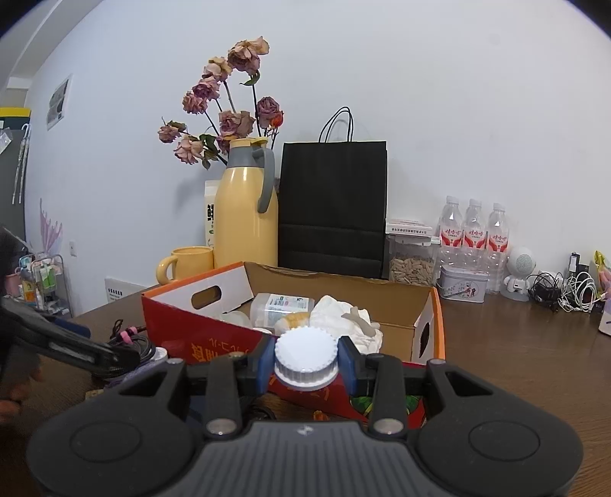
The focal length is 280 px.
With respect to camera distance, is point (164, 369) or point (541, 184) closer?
point (164, 369)

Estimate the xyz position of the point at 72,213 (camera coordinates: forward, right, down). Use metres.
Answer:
(1.155, -1.313, -0.348)

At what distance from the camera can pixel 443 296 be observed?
0.567 metres

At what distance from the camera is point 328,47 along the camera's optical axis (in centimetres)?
62.6

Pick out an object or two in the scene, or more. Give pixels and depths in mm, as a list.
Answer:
- black paper bag [332,206]: 630 mm
- red box [214,337]: 261 mm
- white ribbed cap [306,359]: 126 mm

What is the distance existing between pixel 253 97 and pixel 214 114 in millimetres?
145

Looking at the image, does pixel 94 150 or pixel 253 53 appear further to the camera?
pixel 94 150

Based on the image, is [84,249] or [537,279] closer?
[537,279]

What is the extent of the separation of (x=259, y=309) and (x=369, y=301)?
0.171 metres

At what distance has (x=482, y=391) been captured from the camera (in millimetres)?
67

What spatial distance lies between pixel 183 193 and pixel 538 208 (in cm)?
109.6

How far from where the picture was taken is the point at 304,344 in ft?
0.438

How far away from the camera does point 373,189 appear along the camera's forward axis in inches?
23.01

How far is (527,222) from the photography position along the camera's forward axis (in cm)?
57.3

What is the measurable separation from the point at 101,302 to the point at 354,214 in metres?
1.340

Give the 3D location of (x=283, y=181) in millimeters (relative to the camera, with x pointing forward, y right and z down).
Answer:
(655, -57, -228)

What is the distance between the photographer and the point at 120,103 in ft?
2.940

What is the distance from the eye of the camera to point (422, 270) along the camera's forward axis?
0.575 meters
